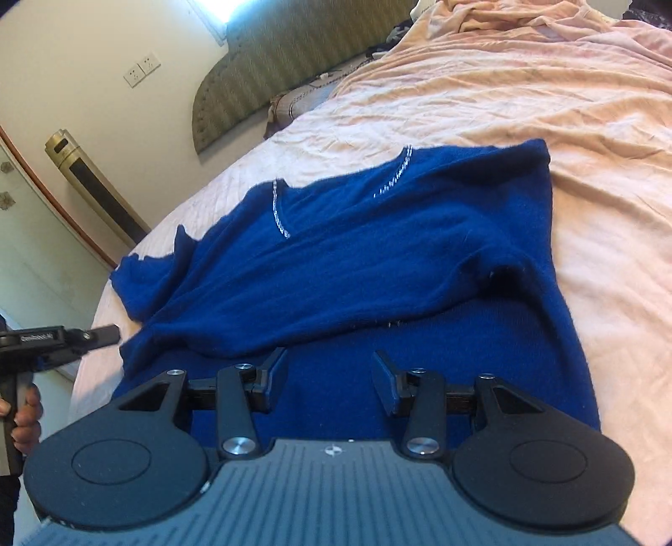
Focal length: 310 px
* **the spot at pixel column 473, row 371 z-depth (millimetres):** 139
* **estimated depth of the spot at pixel column 249, row 20 (millimetres):** 1023
* **farthest of the spot at pixel column 477, row 221 and the spot at pixel column 99, row 207:** spot at pixel column 99, row 207
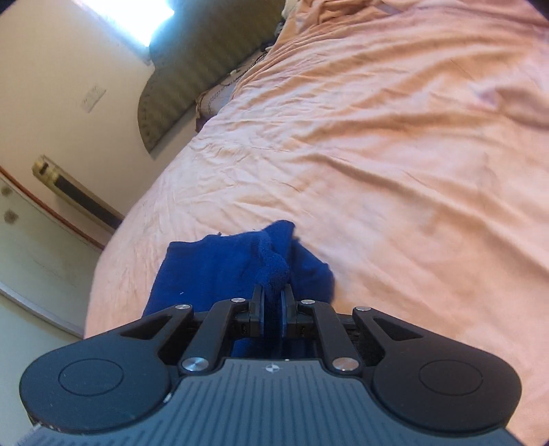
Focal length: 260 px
* **the spot at pixel column 452, row 120 z-depth (millimetres):** 181
* **estimated depth of the spot at pixel column 381, row 212 (millimetres):** 190
* **farthest of the spot at pixel column 441, row 90 and the spot at pixel column 287, row 326:** spot at pixel column 441, row 90
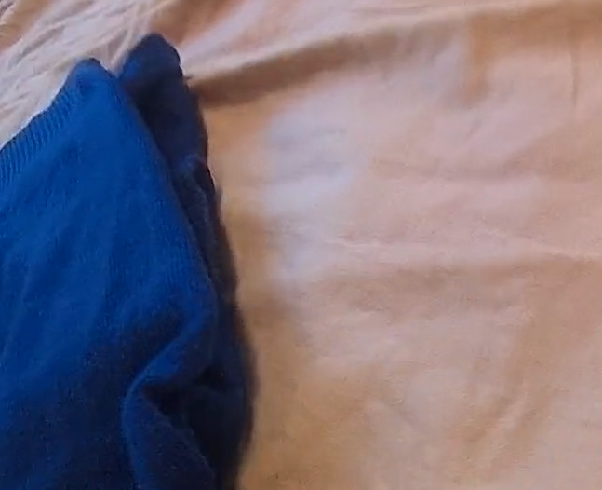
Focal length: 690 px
* **the spot at pixel column 494, row 260 z-depth (millimetres):** 138
* **estimated depth of the spot at pixel column 101, row 35 (millimetres):** 345
* **farthest of the spot at pixel column 232, row 191 and the spot at pixel column 463, row 359:** spot at pixel column 232, row 191
